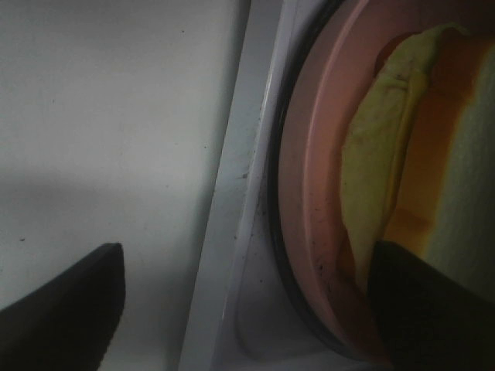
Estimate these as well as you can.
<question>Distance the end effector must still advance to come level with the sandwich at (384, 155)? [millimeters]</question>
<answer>It's 78 mm.</answer>
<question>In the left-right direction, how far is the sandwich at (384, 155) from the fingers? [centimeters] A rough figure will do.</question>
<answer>My estimate is 7 cm to the right.</answer>
